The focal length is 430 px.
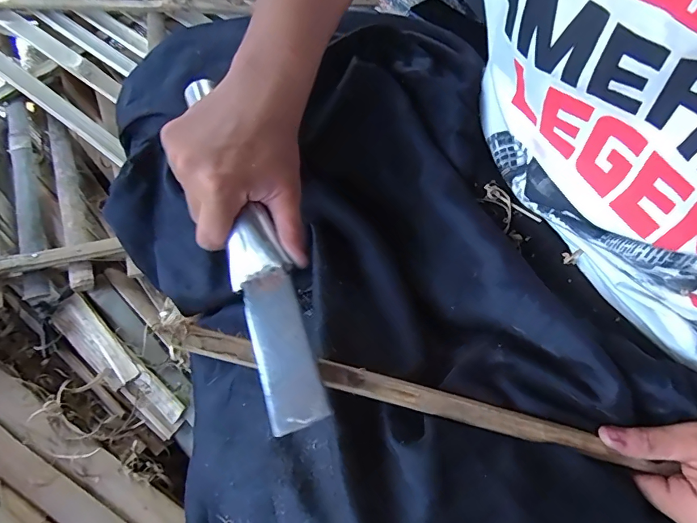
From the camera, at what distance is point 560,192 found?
0.289 m

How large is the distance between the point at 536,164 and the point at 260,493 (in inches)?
11.73

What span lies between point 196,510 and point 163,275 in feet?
0.632

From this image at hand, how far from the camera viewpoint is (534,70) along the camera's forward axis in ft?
0.857

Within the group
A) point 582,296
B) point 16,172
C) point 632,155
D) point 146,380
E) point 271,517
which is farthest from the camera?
point 16,172

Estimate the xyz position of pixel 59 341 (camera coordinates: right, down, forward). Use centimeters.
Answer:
(-28.6, 7.9, 42.1)

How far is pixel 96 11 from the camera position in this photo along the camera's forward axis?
592 mm

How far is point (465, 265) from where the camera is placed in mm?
320

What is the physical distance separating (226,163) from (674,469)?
35.1 centimetres

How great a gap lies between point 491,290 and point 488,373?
0.057 metres

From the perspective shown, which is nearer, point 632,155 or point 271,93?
point 632,155

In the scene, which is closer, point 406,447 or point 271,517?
point 406,447

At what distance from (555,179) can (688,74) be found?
3.99 inches

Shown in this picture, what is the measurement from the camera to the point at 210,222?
0.271 metres

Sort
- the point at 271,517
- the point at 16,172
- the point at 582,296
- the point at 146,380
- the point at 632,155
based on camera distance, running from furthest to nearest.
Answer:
1. the point at 16,172
2. the point at 146,380
3. the point at 582,296
4. the point at 271,517
5. the point at 632,155

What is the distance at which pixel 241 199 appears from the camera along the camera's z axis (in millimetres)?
273

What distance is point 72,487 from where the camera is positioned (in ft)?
1.210

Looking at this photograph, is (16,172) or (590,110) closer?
(590,110)

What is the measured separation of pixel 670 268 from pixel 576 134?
0.328 ft

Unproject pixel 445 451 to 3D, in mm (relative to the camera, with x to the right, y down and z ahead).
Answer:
(57, 111, 248)

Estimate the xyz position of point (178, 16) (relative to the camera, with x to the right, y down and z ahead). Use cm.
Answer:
(-24.2, -35.0, 60.7)

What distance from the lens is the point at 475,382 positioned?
0.285 metres

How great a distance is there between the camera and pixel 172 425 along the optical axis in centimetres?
40.1
